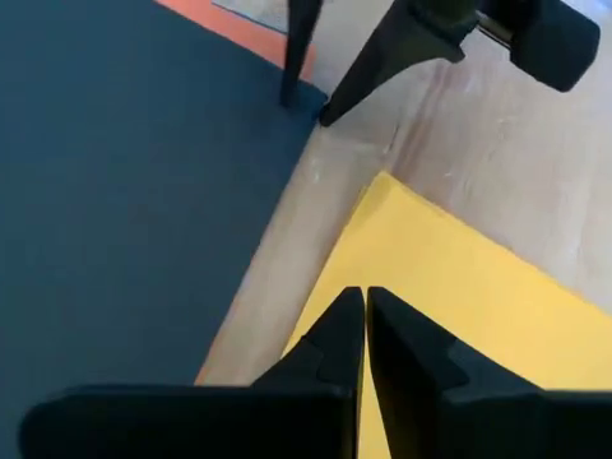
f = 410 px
From the viewpoint of this photo, the surface at (293, 353) is 0.068 metres away.
Comparing the surface at (185, 258) with the surface at (177, 19), the nearer to the camera is the surface at (185, 258).
Between the surface at (399, 258) and the surface at (466, 94), the nearer to the camera turns out to be the surface at (399, 258).
Relative to the camera, the surface at (420, 193) sits at a depth of 0.232 metres.
